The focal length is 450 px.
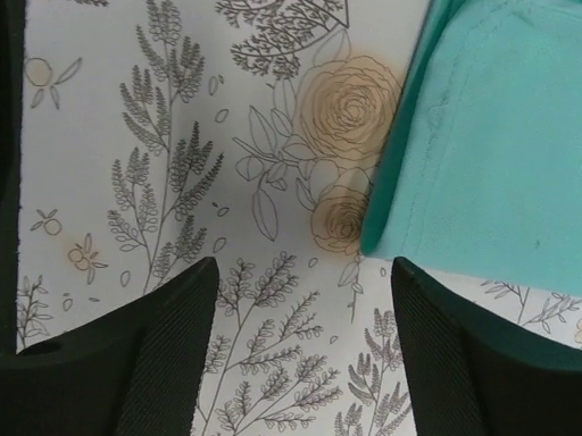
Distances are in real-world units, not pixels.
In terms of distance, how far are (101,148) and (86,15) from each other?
0.136 ft

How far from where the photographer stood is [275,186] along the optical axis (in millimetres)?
164

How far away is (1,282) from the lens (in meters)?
0.16

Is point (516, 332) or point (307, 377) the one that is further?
point (307, 377)

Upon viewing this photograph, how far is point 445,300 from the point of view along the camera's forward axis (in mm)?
102

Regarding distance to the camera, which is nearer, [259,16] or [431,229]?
[259,16]

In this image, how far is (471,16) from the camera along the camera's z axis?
147 millimetres

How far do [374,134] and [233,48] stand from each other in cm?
5.8

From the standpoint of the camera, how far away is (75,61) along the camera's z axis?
0.466 feet

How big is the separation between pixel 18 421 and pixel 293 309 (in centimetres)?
13.2

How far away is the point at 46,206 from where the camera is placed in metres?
0.16

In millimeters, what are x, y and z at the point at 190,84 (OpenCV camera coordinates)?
(-33, -44, 148)

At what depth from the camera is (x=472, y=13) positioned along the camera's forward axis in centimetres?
14.7

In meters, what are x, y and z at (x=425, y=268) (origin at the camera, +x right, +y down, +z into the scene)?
(0.056, 0.021, 0.184)

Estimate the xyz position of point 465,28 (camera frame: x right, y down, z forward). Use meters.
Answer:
(0.060, -0.065, 0.149)

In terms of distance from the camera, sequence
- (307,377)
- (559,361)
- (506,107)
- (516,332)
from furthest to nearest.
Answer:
(307,377)
(506,107)
(516,332)
(559,361)

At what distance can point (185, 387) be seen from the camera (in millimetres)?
114

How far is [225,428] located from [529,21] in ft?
0.67

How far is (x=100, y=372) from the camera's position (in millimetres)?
69

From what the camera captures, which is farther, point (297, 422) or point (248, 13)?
point (297, 422)

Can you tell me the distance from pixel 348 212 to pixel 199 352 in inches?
2.99

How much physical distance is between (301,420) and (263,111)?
13.7 cm

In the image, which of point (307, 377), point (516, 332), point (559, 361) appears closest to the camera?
point (559, 361)
